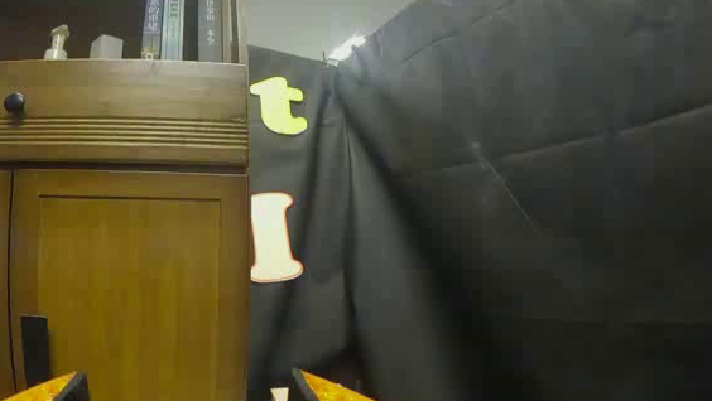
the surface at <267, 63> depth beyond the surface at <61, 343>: 1.189 m
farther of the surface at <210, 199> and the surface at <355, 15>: the surface at <355, 15>
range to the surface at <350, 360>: 1.268 m
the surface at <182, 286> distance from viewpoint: 0.411 m
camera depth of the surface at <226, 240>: 0.440 m
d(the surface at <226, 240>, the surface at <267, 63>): 1.291 m
